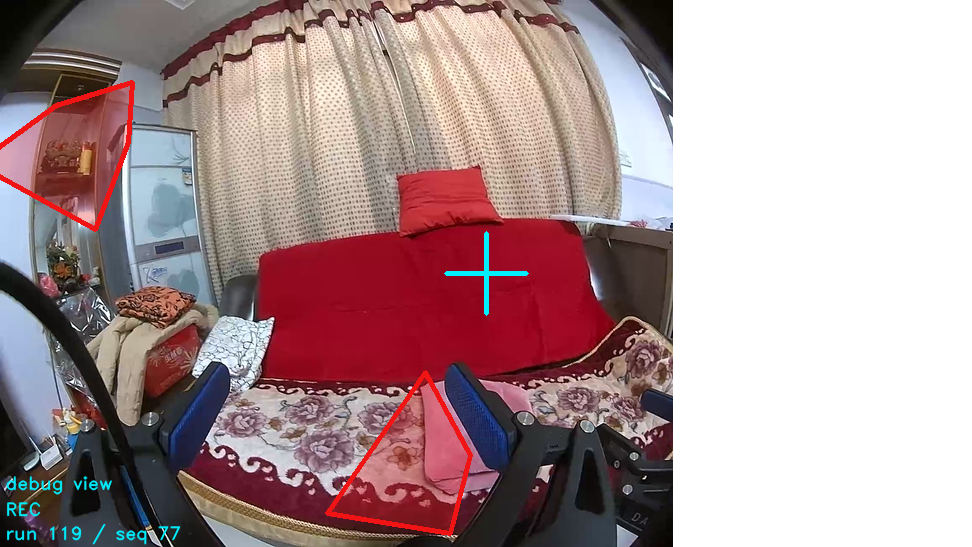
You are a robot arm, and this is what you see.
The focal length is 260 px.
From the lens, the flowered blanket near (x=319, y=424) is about 58.6cm away.
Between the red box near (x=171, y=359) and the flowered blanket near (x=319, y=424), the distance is 56.4cm.
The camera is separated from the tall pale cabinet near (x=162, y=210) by 107.9cm.
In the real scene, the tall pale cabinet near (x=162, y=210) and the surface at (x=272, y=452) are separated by 123.8cm, point to point.
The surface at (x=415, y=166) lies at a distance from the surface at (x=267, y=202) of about 75.4cm.
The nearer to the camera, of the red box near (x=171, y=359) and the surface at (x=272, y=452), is the surface at (x=272, y=452).
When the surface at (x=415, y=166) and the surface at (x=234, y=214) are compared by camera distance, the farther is the surface at (x=234, y=214).
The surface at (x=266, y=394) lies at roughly 77.0cm from the camera.
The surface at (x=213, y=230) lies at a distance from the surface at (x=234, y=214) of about 17.7cm.
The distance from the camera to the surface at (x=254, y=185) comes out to 123.6cm.
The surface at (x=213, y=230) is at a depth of 136.3cm.
